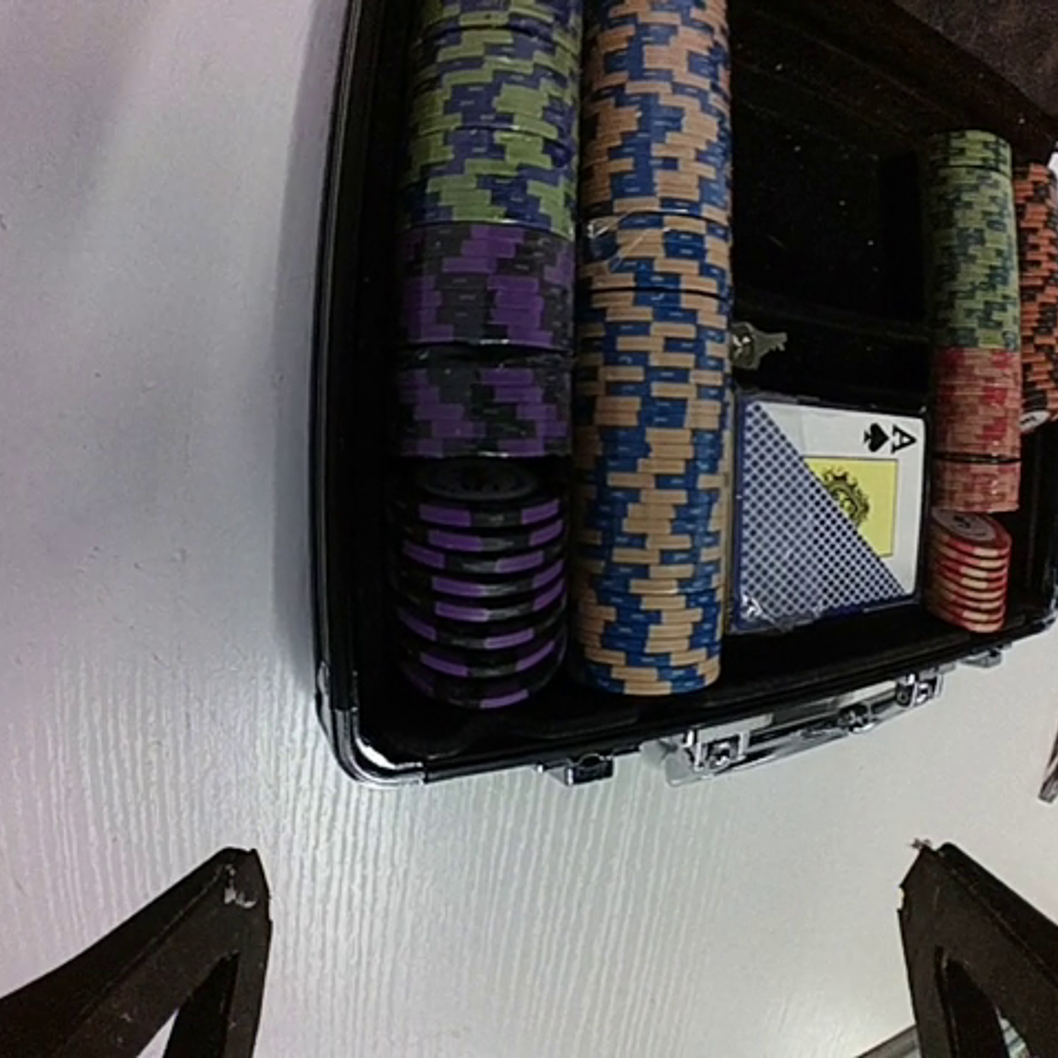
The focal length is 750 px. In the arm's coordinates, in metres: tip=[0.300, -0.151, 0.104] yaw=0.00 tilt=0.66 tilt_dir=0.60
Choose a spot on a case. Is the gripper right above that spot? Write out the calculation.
Case: pixel (843, 82)
Where the gripper would land: (423, 751)
Gap right in the image ≈ 0.135 m
Gap up in the image ≈ 0.179 m
Image right, in the arm's axes = (cos(yaw), sin(yaw)) = (cos(0.00), sin(0.00)) = (1.000, 0.000)
Image up, in the arm's axes = (-sin(yaw), cos(yaw)) = (0.000, 1.000)
Move = gap right × image right + gap up × image up = 0.135 × (1.000, 0.000) + 0.179 × (0.000, 1.000) = (0.135, 0.179) m
New position = tip + move = (0.300, -0.151) + (0.135, 0.179) = (0.435, 0.028) m
Distance to move = √(0.135² + 0.179²) = 0.224 m
Lined up (within 0.02 m)? 0.224 ≥ 0.02, so no
